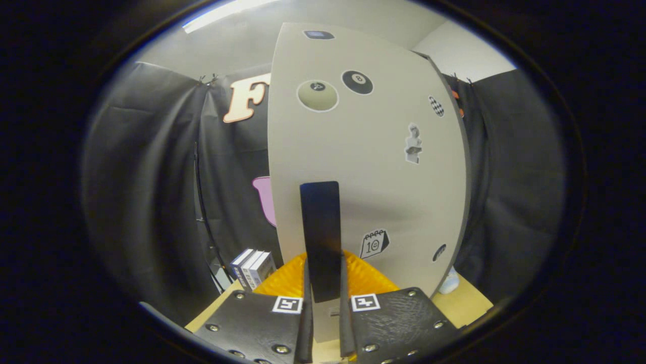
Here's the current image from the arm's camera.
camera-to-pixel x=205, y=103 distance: 0.647 metres
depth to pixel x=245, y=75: 0.643 metres
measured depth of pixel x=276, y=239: 0.714 metres
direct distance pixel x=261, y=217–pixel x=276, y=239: 0.137 metres
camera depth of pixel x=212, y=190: 0.686 metres
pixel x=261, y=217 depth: 0.707 metres
